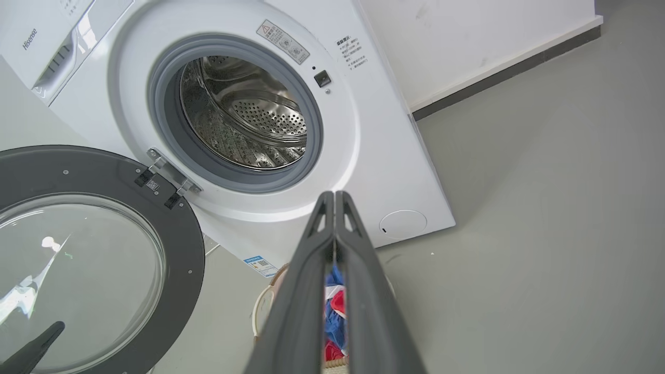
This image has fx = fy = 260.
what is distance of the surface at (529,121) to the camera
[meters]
0.759 meters from the camera.

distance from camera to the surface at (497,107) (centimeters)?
About 87.6 centimeters.

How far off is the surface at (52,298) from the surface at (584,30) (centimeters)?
Roughly 157.7 centimeters.

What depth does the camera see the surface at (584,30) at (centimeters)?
Roughly 82.0 centimeters from the viewpoint.

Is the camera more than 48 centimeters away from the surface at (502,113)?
yes

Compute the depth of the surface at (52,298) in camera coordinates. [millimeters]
Maybe 409 millimeters.

